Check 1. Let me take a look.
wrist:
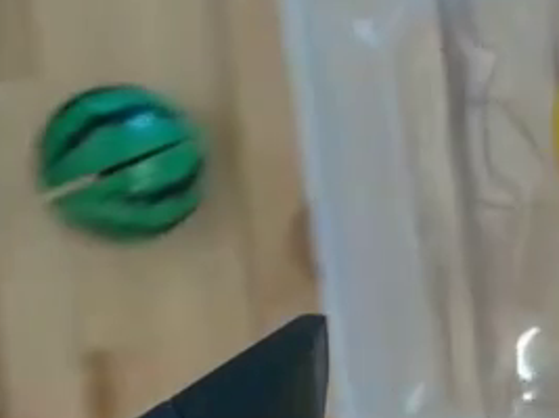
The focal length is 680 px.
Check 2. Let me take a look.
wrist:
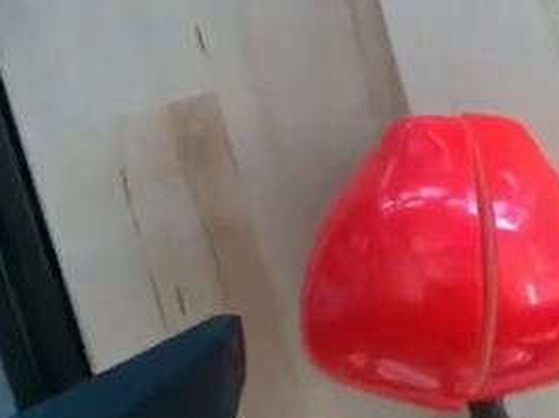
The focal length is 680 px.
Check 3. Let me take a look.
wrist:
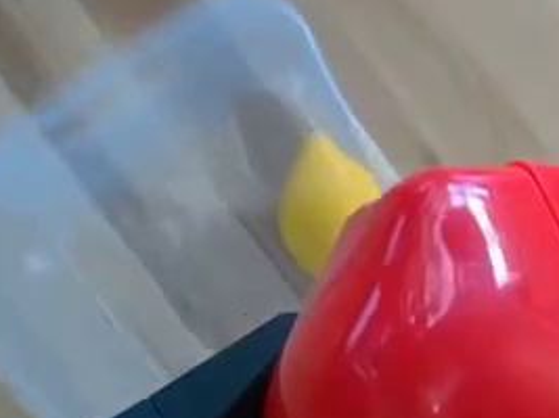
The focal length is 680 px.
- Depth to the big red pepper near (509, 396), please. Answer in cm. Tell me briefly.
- Looks like 6.3 cm.
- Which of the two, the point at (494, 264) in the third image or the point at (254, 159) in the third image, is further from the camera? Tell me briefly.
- The point at (254, 159) in the third image, by depth.
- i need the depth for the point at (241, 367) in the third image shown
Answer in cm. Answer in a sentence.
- That's 8.6 cm.
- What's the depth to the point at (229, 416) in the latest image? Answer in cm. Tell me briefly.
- Around 7.5 cm.
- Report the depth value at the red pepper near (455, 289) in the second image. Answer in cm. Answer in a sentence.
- It's about 11.6 cm away.
